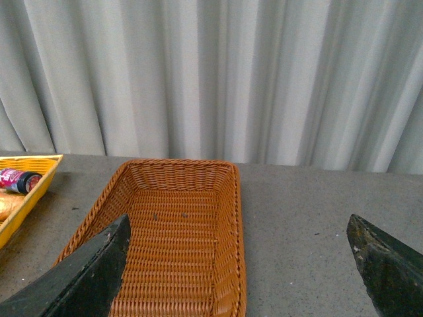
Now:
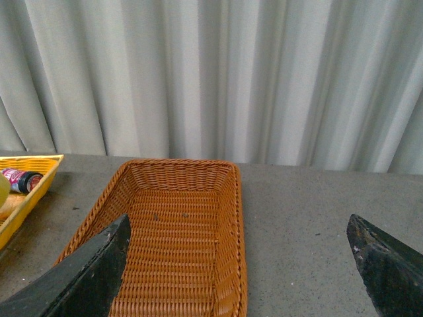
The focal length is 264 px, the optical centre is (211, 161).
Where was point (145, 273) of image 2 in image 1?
[144, 273]
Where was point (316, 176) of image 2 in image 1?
[316, 175]
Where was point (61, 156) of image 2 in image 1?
[60, 156]
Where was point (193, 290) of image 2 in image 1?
[192, 289]
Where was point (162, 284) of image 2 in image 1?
[162, 284]
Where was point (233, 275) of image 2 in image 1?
[232, 274]
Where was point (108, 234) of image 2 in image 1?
on the gripper
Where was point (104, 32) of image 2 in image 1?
[103, 33]
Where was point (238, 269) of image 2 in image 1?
[238, 269]
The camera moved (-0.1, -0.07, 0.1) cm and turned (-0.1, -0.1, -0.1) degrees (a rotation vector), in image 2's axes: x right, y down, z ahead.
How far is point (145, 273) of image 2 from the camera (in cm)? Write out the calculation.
Same point in image 1: (144, 273)
Lens distortion: small
Without the rotation = (144, 273) rotated by (0.1, 0.1, 0.1) degrees = (144, 272)
Disparity in x = 144 − 145 = -1 px, too small to triangulate
Depth ≈ 38.6 cm
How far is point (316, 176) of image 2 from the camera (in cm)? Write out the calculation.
Same point in image 1: (316, 175)
Lens distortion: small
Without the rotation = (316, 175) rotated by (0.1, 0.1, 0.1) degrees = (317, 175)
Disparity in x = 317 − 316 = 1 px, too small to triangulate
Depth ≈ 65.5 cm
